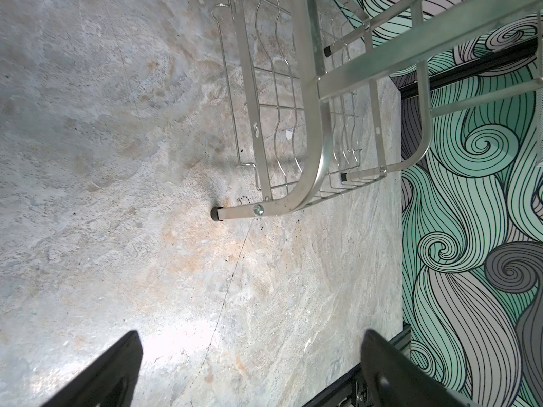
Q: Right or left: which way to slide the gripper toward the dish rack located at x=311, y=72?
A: For the dish rack located at x=311, y=72, it's right.
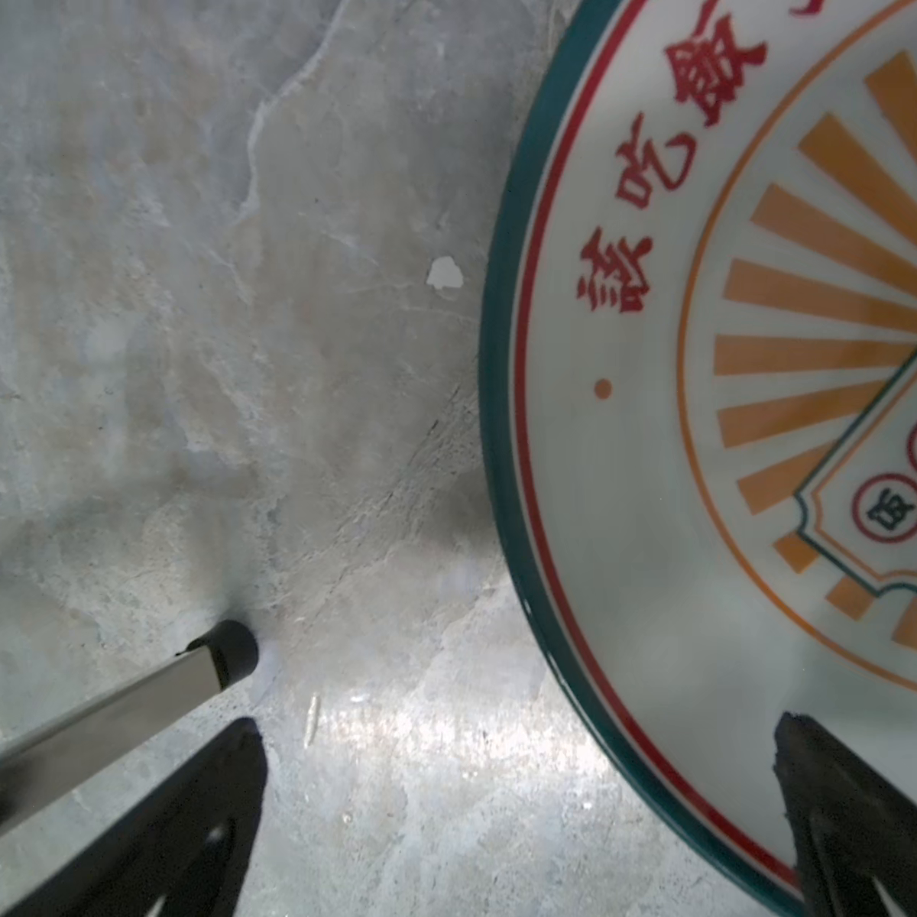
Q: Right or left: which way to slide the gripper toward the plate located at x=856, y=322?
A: For the plate located at x=856, y=322, it's right.
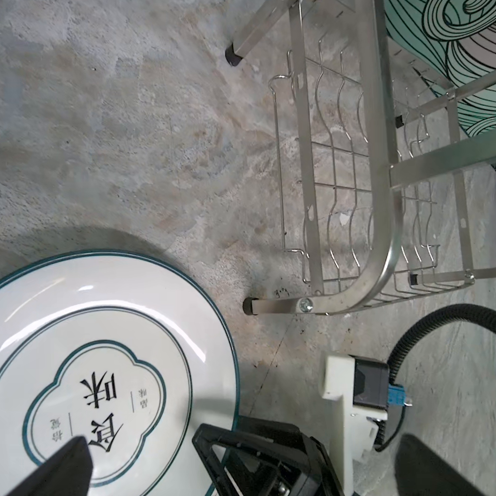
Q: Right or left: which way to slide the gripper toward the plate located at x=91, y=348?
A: For the plate located at x=91, y=348, it's left.
